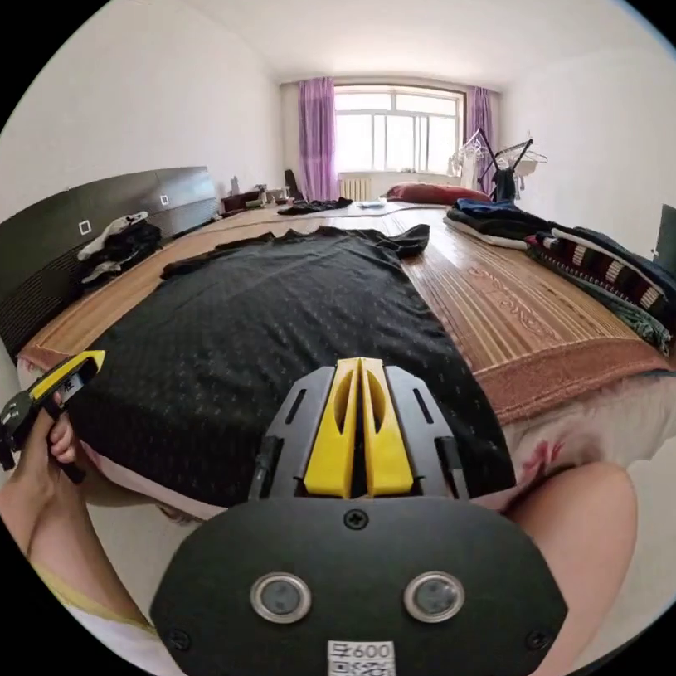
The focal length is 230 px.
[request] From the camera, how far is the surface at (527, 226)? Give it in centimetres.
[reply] I'd say 52.4 cm.
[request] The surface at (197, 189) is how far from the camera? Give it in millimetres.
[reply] It's 1818 mm away.
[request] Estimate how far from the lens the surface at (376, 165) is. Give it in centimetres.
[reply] Around 377.6 cm.
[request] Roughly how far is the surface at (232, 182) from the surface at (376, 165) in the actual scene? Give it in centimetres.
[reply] About 288.9 cm.
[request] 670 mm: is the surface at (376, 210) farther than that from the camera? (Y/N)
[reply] Y.
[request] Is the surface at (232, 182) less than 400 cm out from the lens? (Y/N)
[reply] Y.
